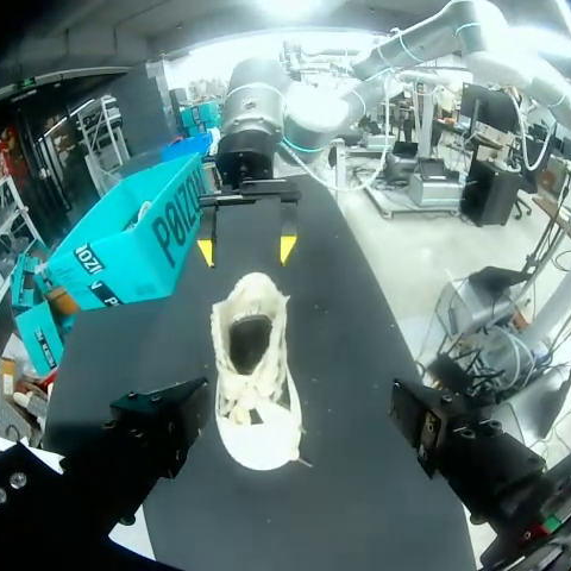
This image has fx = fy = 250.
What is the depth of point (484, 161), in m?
1.434
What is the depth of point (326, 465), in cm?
23.8
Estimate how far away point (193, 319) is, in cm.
41.4
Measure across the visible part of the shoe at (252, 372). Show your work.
Actual span ≈ 7.3 cm
Opposite edges: (218, 377), (287, 368)
Apparent span = sqrt((287 - 218)^2 + (377 - 368)^2) = 70 px
